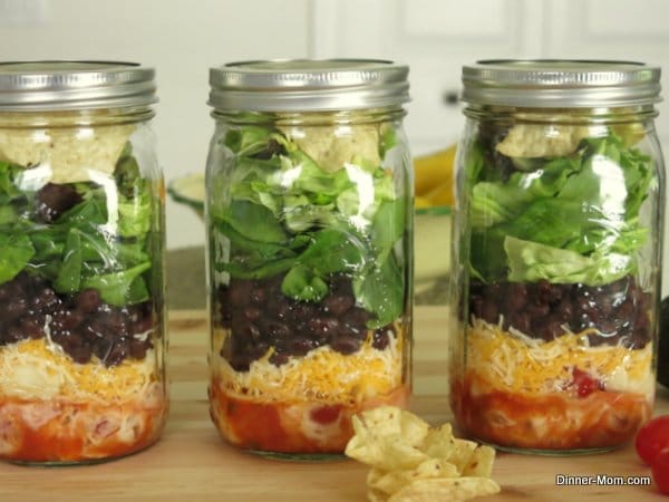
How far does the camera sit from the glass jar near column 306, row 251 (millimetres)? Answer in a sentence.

From where the picture was taken, the glass jar near column 306, row 251 is about 818 mm away.

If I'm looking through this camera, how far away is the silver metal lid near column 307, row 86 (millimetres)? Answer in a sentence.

The silver metal lid near column 307, row 86 sits 814 mm from the camera.

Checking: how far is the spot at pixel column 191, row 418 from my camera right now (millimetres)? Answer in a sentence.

The z-distance from the camera to the spot at pixel column 191, row 418 is 918 mm.

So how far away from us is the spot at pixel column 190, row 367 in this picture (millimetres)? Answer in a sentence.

Measured from the camera, the spot at pixel column 190, row 367 is 1007 mm away.

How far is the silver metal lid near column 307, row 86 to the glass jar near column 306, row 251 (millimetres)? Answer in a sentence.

A string stretched from the silver metal lid near column 307, row 86 to the glass jar near column 306, row 251 would measure 73 mm.

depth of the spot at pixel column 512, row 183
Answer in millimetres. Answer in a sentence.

From the viewpoint of this photo, the spot at pixel column 512, row 183 is 830 mm away.

